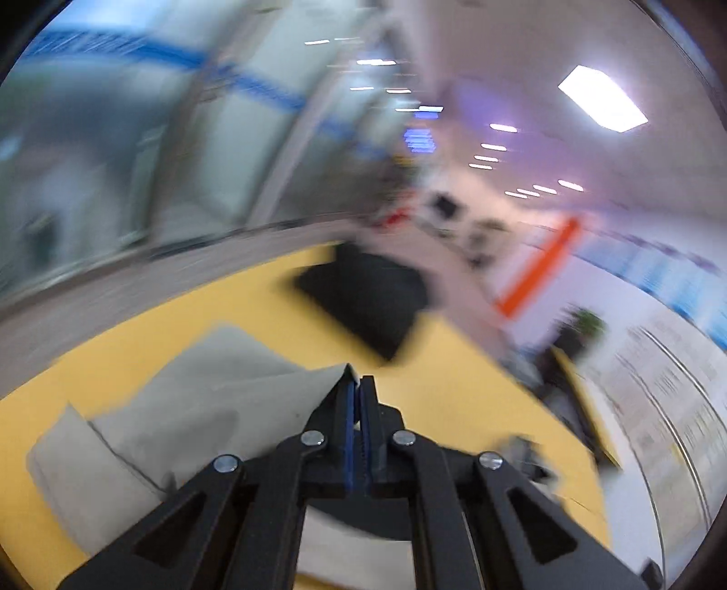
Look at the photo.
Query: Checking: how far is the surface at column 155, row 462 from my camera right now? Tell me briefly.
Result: Along the camera's viewing axis, the surface at column 155, row 462 is 14.3 cm out.
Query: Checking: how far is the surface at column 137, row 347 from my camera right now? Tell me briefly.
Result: Along the camera's viewing axis, the surface at column 137, row 347 is 27.7 cm out.
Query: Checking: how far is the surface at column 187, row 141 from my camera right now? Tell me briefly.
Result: Along the camera's viewing axis, the surface at column 187, row 141 is 109.9 cm out.
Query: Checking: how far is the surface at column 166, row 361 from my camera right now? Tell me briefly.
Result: Along the camera's viewing axis, the surface at column 166, row 361 is 29.1 cm out.
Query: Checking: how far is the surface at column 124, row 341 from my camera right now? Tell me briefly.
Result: Along the camera's viewing axis, the surface at column 124, row 341 is 26.9 cm out.
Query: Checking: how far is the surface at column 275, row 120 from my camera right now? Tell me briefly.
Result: Along the camera's viewing axis, the surface at column 275, row 120 is 155.2 cm out.
